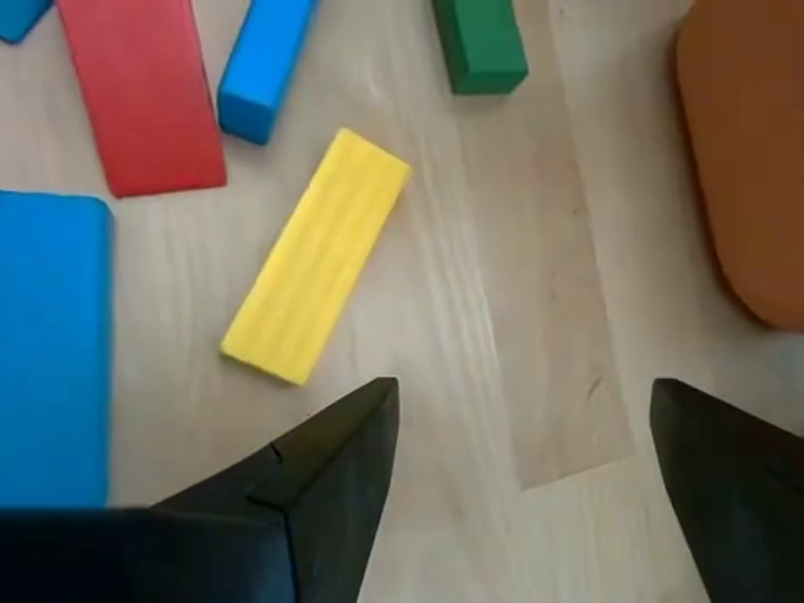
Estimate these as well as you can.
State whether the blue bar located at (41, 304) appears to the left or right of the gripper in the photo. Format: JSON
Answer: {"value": "left"}
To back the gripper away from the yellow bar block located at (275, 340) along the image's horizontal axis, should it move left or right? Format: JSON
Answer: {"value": "right"}
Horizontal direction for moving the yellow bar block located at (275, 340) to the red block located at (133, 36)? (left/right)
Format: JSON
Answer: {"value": "left"}
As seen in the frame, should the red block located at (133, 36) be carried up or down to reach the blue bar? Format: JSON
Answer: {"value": "down"}
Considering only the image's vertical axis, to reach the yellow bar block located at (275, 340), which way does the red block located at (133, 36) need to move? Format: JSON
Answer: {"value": "down"}
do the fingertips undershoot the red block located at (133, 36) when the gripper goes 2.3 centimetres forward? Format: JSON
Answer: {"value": true}
